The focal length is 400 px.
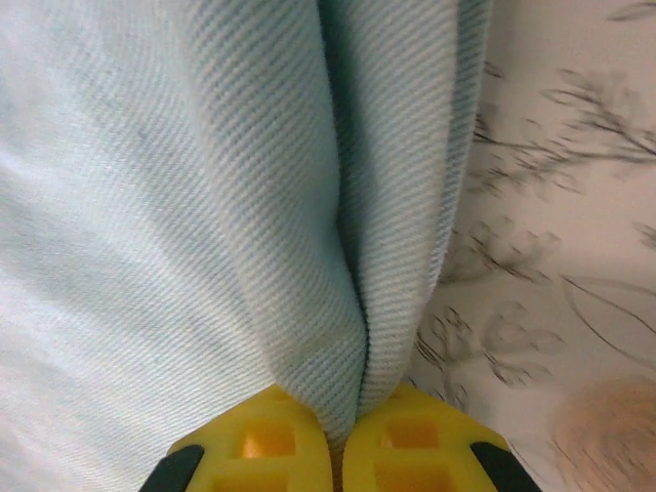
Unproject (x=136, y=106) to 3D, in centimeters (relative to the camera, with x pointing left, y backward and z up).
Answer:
(5.1, -10.4, 3.6)

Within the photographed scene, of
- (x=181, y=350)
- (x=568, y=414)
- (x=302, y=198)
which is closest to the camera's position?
(x=302, y=198)

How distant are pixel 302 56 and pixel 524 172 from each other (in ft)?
0.160

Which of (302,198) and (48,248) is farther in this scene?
(48,248)

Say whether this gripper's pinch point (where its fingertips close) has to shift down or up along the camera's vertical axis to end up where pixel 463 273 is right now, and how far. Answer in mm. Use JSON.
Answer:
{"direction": "up", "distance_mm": 29}

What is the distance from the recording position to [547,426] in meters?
0.094

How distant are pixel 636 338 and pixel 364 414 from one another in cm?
5.7

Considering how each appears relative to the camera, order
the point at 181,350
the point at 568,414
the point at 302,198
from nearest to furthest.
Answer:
the point at 302,198, the point at 568,414, the point at 181,350

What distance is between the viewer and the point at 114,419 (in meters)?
0.141

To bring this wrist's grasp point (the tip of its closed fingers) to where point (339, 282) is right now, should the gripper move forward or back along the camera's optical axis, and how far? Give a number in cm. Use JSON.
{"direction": "back", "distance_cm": 1.8}

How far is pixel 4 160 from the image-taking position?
0.131 m

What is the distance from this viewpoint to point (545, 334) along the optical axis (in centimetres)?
8.8

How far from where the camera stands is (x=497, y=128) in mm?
79

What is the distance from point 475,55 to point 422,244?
0.035 m

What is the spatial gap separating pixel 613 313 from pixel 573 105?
1.66 inches

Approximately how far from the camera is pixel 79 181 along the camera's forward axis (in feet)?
0.393

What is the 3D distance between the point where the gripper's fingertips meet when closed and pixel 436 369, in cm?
2.8

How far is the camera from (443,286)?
0.095 metres

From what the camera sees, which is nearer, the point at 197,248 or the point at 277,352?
the point at 277,352

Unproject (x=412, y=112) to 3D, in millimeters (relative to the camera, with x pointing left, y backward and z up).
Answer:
(-13, -66, 22)

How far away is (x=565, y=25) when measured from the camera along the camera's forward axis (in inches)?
2.73

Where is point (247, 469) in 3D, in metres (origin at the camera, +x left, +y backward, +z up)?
(0.012, -0.058, -0.033)

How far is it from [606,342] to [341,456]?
6.0 cm

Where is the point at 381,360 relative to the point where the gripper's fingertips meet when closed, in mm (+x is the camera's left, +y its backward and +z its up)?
(-9, 17, 14)

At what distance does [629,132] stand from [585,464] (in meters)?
0.076

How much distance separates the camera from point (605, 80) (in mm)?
69
